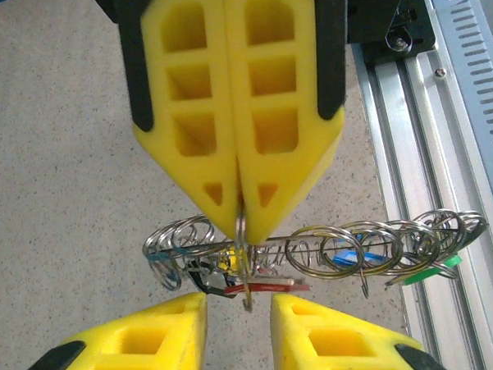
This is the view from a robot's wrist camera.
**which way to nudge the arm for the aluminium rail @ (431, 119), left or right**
right

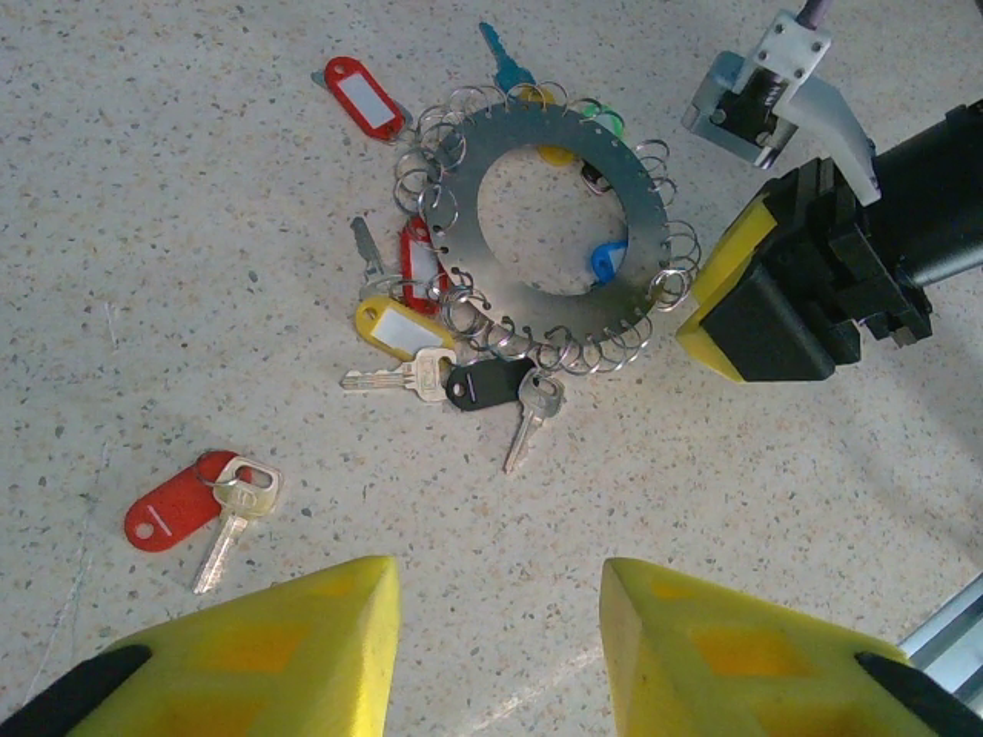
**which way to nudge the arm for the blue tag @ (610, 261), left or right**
right

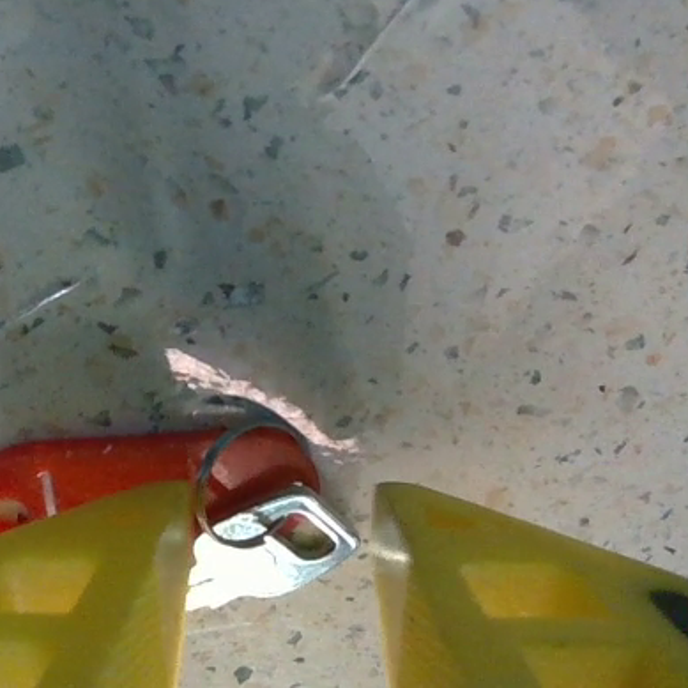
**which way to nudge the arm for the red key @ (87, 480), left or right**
left

